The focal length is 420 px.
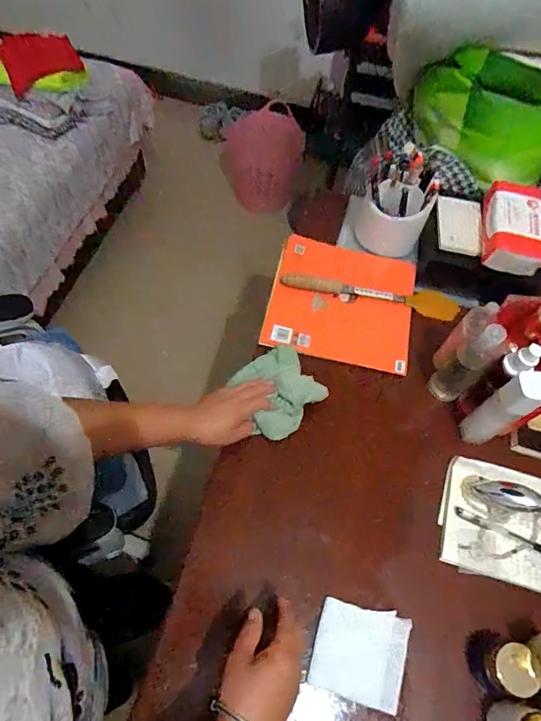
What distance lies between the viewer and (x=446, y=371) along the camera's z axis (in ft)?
2.178

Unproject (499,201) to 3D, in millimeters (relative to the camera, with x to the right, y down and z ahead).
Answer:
(397, -270, 738)

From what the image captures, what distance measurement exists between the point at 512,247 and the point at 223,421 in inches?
21.76

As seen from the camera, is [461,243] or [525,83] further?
[525,83]

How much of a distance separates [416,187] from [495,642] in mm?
698

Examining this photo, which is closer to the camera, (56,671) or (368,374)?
(56,671)

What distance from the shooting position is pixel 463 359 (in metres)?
0.603

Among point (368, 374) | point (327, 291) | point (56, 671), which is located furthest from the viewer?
point (327, 291)

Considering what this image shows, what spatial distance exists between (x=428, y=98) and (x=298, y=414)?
85.5cm

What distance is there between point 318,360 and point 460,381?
22.8 cm

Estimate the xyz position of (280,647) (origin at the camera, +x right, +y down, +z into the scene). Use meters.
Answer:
(0.011, 0.282, 0.385)

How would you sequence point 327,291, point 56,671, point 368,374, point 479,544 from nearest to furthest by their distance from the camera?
1. point 56,671
2. point 479,544
3. point 368,374
4. point 327,291

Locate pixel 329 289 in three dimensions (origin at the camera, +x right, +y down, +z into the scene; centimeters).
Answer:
(10.8, -12.4, 76.2)

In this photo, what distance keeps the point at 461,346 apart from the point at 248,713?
0.512 metres

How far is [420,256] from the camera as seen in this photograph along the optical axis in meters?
0.780

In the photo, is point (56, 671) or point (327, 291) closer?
point (56, 671)

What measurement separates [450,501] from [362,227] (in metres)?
0.517

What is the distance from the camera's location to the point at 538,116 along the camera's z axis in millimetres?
965

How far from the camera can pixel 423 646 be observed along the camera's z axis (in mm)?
500

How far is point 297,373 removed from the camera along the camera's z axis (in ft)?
2.173

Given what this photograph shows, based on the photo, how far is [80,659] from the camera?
0.332m

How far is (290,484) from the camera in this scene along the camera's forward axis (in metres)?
0.603

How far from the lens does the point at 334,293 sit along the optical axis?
765 mm
